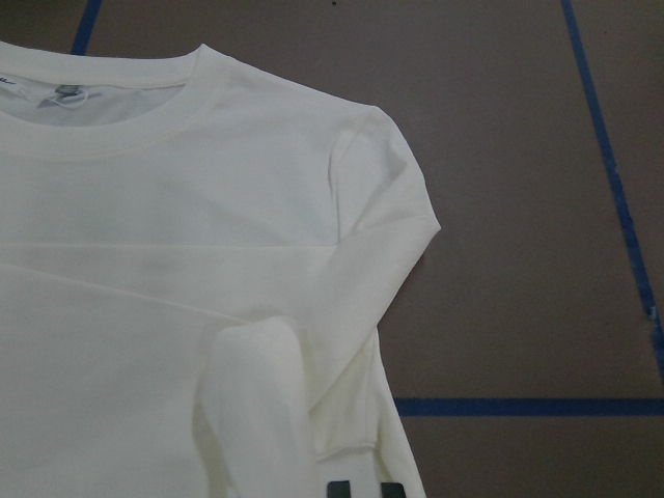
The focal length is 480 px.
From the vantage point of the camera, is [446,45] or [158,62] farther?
[446,45]

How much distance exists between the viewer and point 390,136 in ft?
1.147

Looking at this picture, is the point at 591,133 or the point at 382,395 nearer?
the point at 382,395

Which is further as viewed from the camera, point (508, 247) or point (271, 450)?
point (508, 247)

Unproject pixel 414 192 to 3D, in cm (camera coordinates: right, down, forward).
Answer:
(5.6, -4.0, 32.8)

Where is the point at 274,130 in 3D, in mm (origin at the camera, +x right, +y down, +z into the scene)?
(-41, -86, 341)

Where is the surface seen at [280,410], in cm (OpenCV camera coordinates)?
(-2.6, 7.9, 24.1)

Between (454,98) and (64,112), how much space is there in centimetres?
28.2

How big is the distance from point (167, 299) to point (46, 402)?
0.256 ft

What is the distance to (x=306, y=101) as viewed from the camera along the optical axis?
35.6cm

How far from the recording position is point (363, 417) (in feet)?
0.859

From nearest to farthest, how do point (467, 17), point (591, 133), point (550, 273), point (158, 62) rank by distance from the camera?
point (550, 273), point (158, 62), point (591, 133), point (467, 17)

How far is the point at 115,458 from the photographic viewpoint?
235 mm

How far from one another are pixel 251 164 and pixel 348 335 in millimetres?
133

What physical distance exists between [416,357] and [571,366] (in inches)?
3.81

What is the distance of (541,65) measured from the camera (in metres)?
0.405

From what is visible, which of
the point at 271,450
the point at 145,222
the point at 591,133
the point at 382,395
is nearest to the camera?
the point at 271,450

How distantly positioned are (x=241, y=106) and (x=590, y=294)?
27.2 cm

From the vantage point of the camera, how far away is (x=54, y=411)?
0.243 meters

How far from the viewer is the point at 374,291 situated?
0.298m

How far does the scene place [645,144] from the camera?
1.254ft

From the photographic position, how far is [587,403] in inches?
11.23

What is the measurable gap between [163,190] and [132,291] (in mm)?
70
